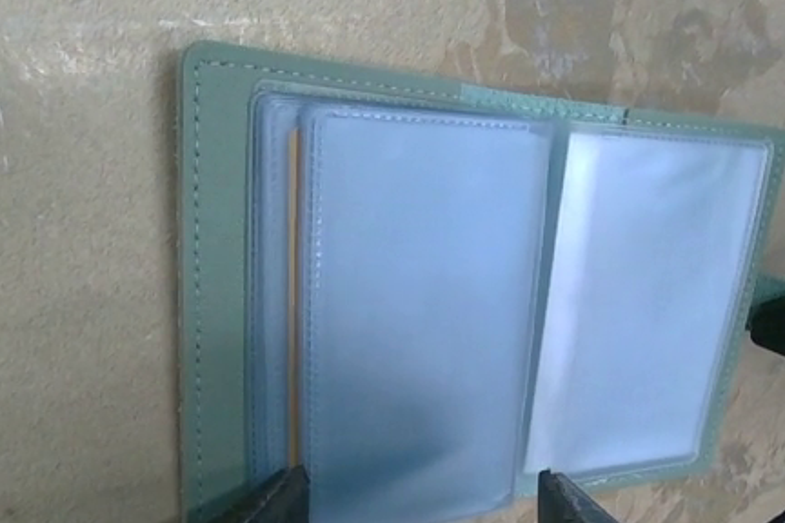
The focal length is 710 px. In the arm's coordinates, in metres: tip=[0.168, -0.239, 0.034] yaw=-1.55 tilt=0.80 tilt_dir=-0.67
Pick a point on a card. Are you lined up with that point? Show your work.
Card: at (295, 291)
Going straight down, the gripper lands at: (386, 463)
Offset right in the picture ≈ -0.019 m
Offset up in the picture ≈ 0.040 m
Picture right, in the arm's axes = (cos(yaw), sin(yaw)) = (cos(-1.55), sin(-1.55)) = (0.021, -1.000)
Picture up, in the arm's axes = (-sin(yaw), cos(yaw)) = (1.000, 0.021)
Move = offset right · picture right + offset up · picture up = -0.019 · (0.021, -1.000) + 0.040 · (1.000, 0.021) = (0.040, 0.020) m
Goal = tip + move = (0.168, -0.239) + (0.040, 0.020) = (0.208, -0.219) m
Distance to move = √(0.040² + 0.020²) = 0.045 m
Lined up (within 0.02 m)? 0.045 ≥ 0.02, so no
